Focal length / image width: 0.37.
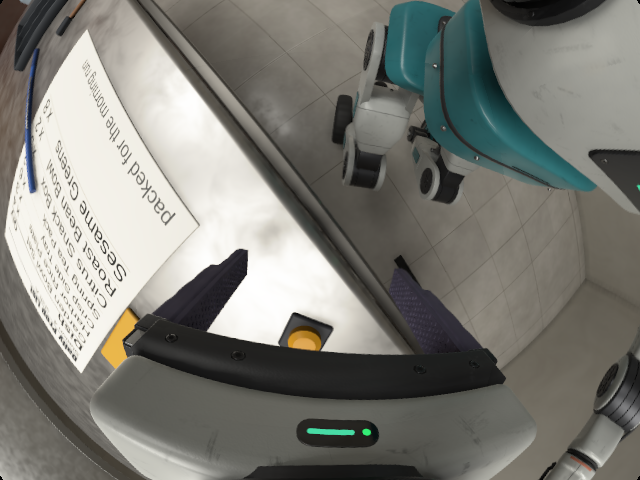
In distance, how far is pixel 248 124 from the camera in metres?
0.240

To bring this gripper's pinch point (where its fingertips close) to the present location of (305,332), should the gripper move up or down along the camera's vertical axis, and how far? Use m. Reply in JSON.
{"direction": "down", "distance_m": 0.068}

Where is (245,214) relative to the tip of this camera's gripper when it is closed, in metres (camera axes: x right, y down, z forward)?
(-0.073, -0.053, 0.019)

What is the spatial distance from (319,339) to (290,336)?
1.21 inches

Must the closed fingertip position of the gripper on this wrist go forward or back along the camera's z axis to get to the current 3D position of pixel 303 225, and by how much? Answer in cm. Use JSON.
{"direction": "forward", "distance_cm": 2.3}

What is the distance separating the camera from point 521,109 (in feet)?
0.290

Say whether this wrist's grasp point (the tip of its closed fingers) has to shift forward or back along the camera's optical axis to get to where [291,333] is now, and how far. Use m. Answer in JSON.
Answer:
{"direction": "forward", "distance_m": 0.034}

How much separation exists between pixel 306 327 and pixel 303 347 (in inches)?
0.87

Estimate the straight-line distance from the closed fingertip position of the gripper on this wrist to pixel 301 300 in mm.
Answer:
58

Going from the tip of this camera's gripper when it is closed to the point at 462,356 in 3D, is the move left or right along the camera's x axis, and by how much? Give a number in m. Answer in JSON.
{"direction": "right", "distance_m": 0.054}

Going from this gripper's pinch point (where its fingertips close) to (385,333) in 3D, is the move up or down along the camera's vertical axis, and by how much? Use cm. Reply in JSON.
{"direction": "down", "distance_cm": 8.1}

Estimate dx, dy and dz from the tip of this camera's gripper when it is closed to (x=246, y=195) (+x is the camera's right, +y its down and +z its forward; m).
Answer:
(-0.071, -0.071, 0.014)

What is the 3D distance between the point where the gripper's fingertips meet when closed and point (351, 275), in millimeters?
56

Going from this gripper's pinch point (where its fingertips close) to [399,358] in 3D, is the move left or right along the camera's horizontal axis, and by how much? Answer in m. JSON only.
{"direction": "right", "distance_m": 0.027}

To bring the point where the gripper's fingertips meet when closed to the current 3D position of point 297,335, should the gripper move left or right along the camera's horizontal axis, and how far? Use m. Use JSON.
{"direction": "left", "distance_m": 0.024}

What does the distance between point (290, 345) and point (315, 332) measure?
0.031 m

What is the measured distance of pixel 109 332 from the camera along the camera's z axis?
0.880 ft

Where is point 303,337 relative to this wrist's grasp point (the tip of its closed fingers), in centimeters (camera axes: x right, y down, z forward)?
(-1.8, 7.2, 2.7)

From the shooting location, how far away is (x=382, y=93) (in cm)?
46.1

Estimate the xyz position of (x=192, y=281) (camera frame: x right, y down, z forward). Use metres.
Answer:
(-0.075, 0.024, 0.126)
